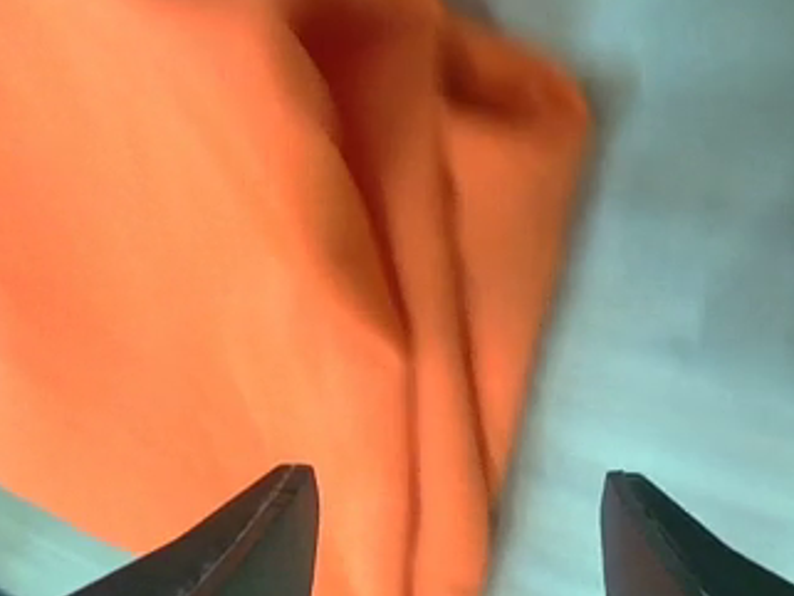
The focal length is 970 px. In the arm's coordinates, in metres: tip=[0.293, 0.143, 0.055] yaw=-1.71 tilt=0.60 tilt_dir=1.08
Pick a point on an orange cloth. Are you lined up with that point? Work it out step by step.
Orange cloth: at (152, 189)
Spot straight below the gripper: (589, 341)
Offset right in the picture ≈ -0.074 m
Offset up in the picture ≈ 0.023 m
Picture right, in the arm's axes = (cos(yaw), sin(yaw)) = (cos(-1.71), sin(-1.71)) = (-0.139, -0.990)
Picture up, in the arm's axes = (-sin(yaw), cos(yaw)) = (0.990, -0.139)
Move = offset right × picture right + offset up × picture up = -0.074 × (-0.139, -0.990) + 0.023 × (0.990, -0.139) = (0.033, 0.070) m
New position = tip + move = (0.293, 0.143) + (0.033, 0.070) = (0.326, 0.213) m
Distance to move = √(0.033² + 0.070²) = 0.077 m
Lined up (within 0.02 m)? 0.077 ≥ 0.02, so no
